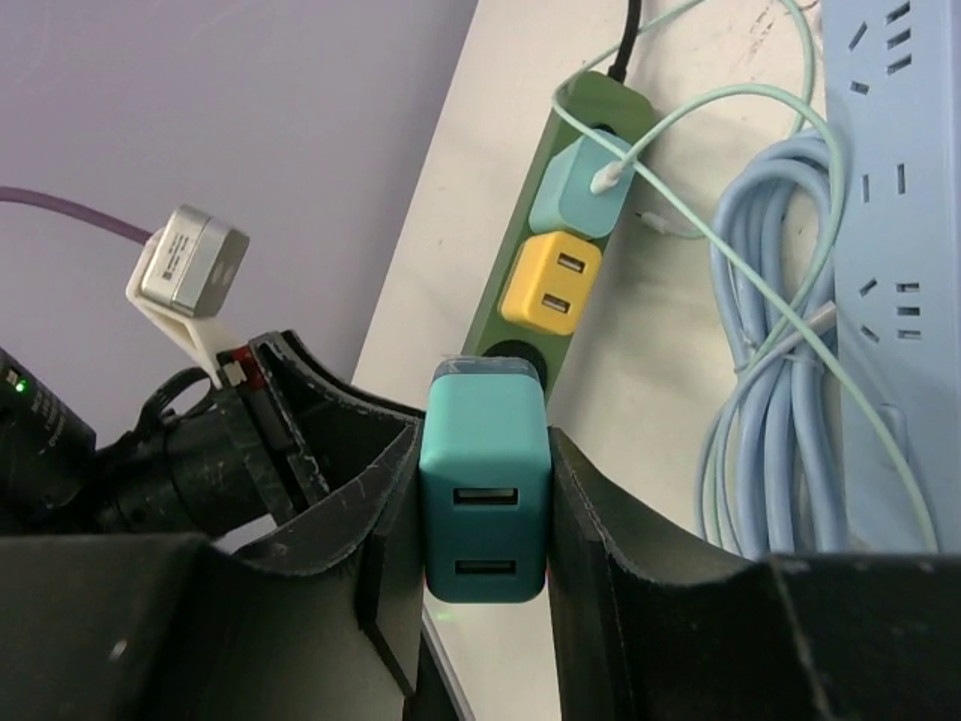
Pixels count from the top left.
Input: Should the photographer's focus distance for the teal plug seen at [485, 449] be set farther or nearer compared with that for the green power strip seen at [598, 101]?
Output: nearer
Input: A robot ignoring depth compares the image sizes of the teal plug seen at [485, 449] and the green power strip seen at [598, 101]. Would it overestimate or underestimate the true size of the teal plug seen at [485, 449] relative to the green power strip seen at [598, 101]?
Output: overestimate
